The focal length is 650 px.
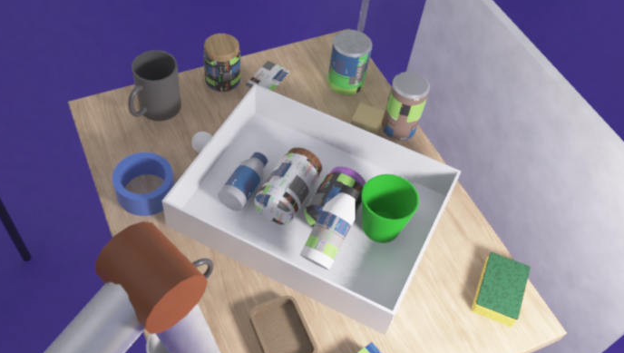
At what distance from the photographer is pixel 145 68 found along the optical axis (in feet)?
3.940

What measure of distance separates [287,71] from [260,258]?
46.6 cm

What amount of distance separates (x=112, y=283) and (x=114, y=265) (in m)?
0.015

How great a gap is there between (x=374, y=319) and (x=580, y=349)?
0.591 m

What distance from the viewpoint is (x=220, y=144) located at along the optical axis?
3.765ft

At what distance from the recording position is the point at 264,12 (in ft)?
9.331

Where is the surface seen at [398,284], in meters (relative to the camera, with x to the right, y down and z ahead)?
(0.140, 0.174, 1.052)

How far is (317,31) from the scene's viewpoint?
2798mm

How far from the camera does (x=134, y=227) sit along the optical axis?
20.23 inches

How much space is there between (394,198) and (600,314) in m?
0.489

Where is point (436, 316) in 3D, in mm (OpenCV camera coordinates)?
(196, 220, 1028)

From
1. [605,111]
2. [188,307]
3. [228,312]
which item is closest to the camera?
[188,307]

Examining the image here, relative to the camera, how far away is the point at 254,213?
110.8 cm

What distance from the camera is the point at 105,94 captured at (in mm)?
1245

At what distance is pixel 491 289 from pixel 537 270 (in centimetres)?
41.4

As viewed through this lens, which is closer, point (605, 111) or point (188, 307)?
point (188, 307)

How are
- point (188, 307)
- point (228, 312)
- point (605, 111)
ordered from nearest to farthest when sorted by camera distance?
point (188, 307) → point (228, 312) → point (605, 111)

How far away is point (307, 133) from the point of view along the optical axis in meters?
1.219

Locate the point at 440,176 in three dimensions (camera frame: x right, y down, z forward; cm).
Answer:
(22.2, 0.0, 113.7)

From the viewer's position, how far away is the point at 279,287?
40.67 inches

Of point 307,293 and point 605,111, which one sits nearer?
point 307,293

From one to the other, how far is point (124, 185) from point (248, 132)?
25.0 centimetres
